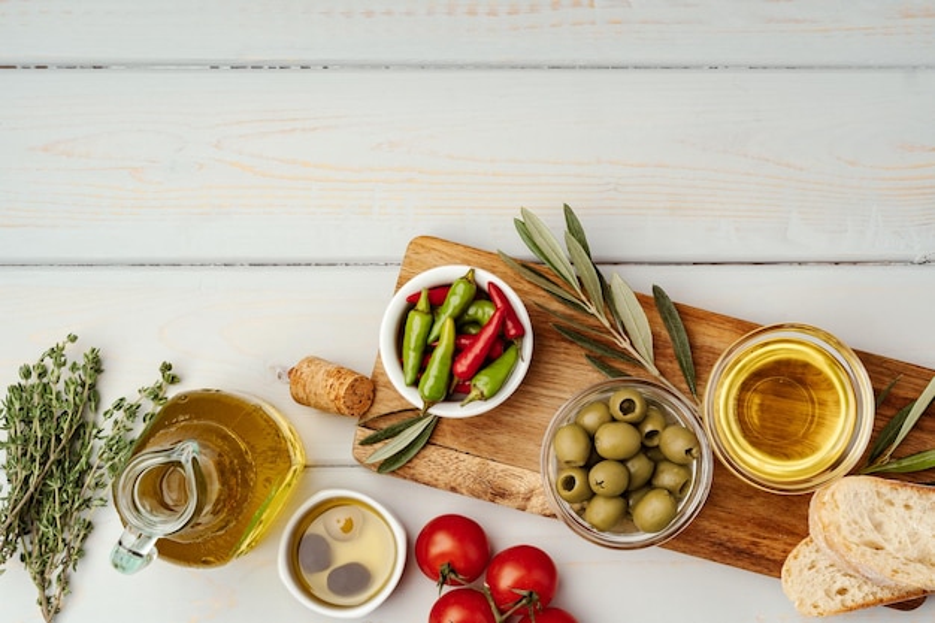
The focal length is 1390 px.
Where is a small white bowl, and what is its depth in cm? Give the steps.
Pixel: (399, 321)
Edges: (392, 299), (517, 387)
Span in pixels = √((517 − 392)² + (387 − 299)²) = 153 px
Actual span ≈ 8.2 cm
Depth = focal length × actual span / span in pixels = 1390 × 8.2 / 153 = 74.5 cm
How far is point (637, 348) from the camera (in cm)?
74.9
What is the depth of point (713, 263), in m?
0.79
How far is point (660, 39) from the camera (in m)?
0.80
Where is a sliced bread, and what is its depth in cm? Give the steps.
Pixel: (832, 584)
Edges: (783, 571), (922, 595)
Span in pixels = √((922 − 783)² + (595 − 571)²) = 141 px
Actual span ≈ 7.6 cm
Depth = focal length × actual span / span in pixels = 1390 × 7.6 / 141 = 74.9 cm
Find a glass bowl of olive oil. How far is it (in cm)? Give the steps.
Pixel: (789, 408)
Edges: (704, 399), (873, 417)
Span in pixels = √((873 − 704)² + (417 − 399)²) = 170 px
Actual span ≈ 9.1 cm
Depth = focal length × actual span / span in pixels = 1390 × 9.1 / 170 = 74.4 cm
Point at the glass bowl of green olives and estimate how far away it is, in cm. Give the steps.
Pixel: (626, 463)
Edges: (548, 428), (705, 499)
Span in pixels = √((705 − 548)² + (499 − 428)²) = 172 px
Actual span ≈ 8.8 cm
Depth = focal length × actual span / span in pixels = 1390 × 8.8 / 172 = 71.1 cm
